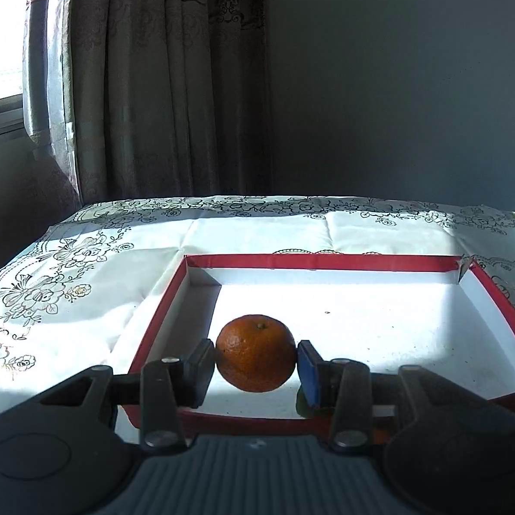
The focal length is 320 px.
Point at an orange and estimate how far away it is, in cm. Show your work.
Pixel: (255, 346)
Opposite edges: (216, 353), (296, 353)
Apparent size = 296 - 216 = 80 px
Actual size: about 3.4 cm
Depth = focal length * actual size / apparent size = 320 * 3.4 / 80 = 13.6 cm
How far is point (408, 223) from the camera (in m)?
0.493
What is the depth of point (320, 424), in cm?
16.0
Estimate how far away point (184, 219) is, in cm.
49.9
